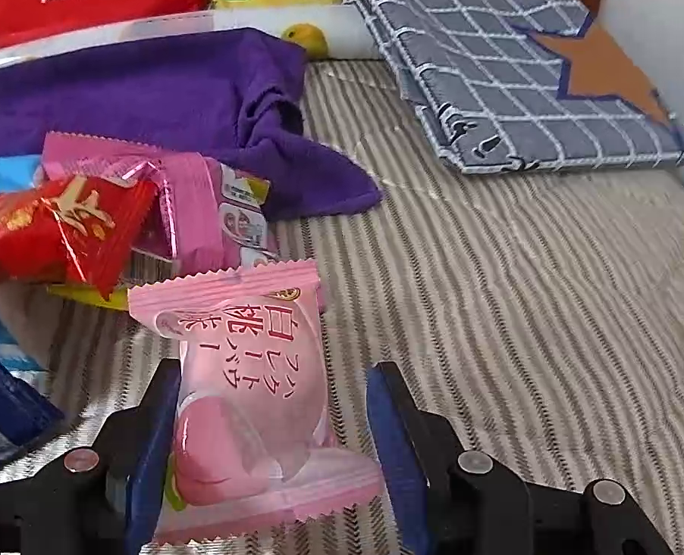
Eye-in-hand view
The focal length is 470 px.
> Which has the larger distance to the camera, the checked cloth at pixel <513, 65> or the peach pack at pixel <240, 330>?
I'd go with the checked cloth.
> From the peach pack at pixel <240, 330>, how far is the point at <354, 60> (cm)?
I get 34.7 cm.
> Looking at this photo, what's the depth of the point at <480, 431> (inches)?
I'd say 6.3 in.
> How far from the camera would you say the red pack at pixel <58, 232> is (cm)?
The red pack at pixel <58, 232> sits about 11.2 cm away.
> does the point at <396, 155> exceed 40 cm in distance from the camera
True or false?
False.
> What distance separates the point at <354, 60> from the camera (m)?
That's 0.388 m.
